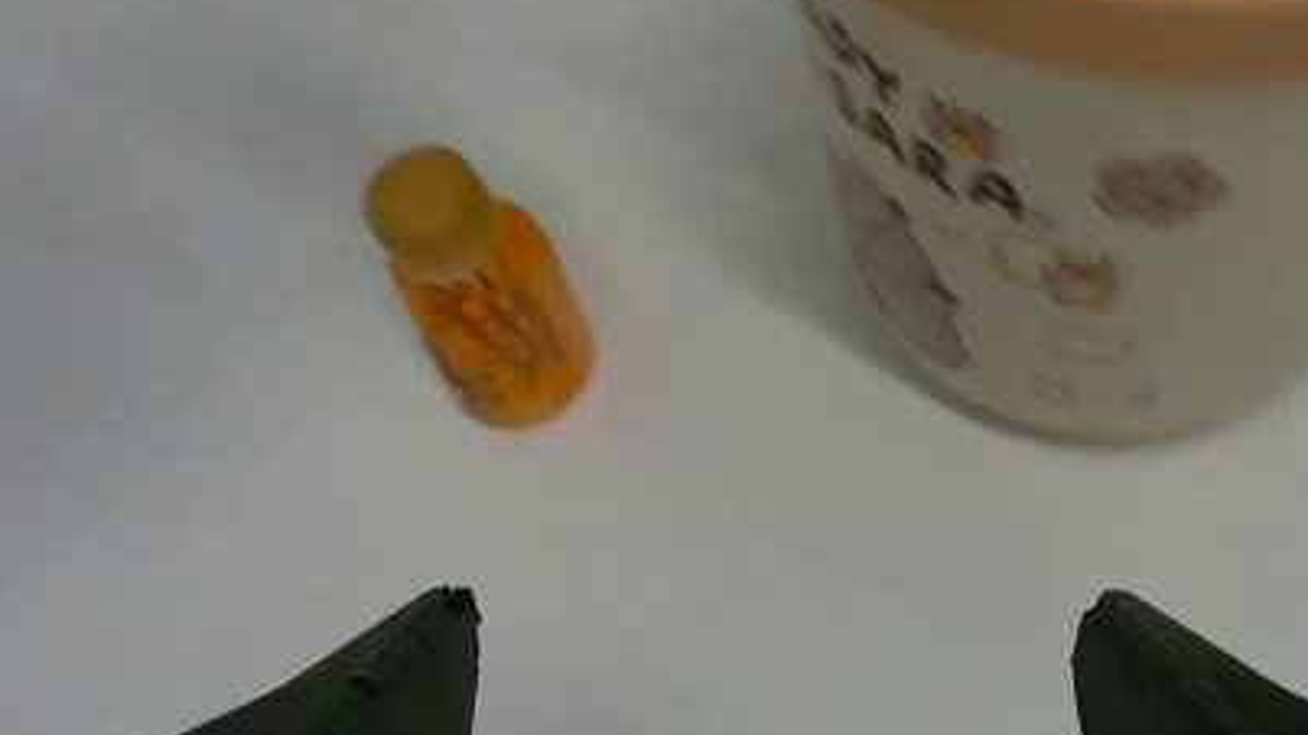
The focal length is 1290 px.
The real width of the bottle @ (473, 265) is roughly 5.5 cm.
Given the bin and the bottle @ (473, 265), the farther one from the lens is the bottle.
